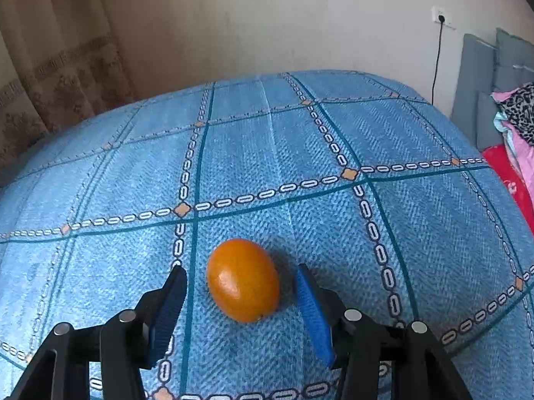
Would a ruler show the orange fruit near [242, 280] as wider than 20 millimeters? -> Yes
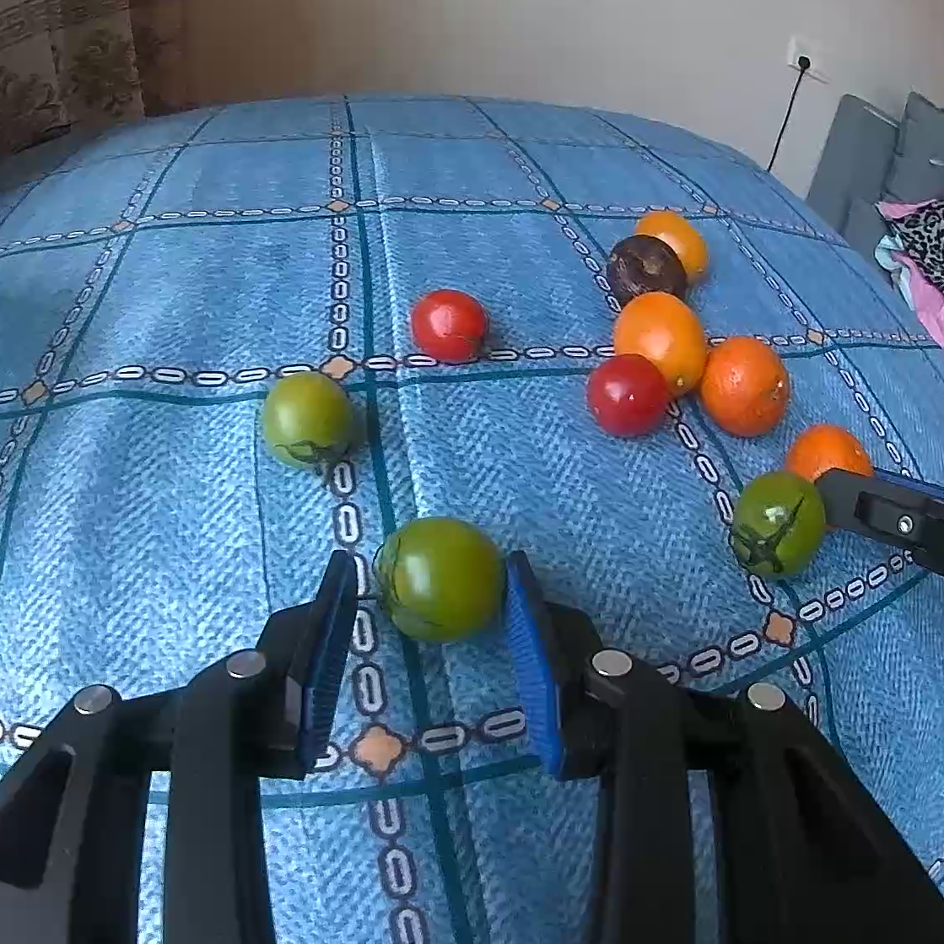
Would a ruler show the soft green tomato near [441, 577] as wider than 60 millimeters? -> No
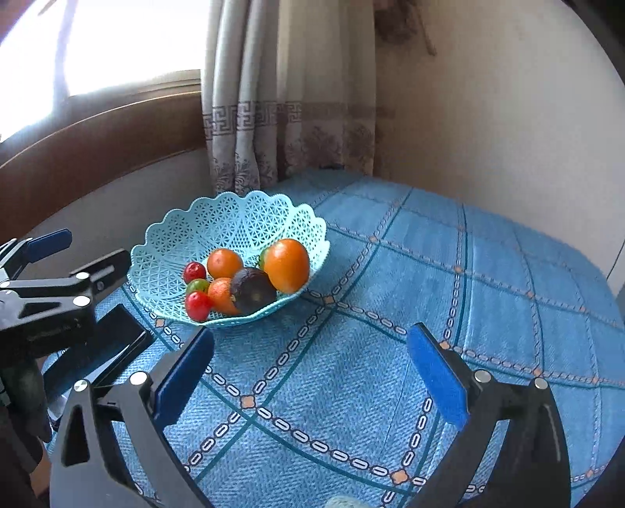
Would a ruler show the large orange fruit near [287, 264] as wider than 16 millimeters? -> Yes
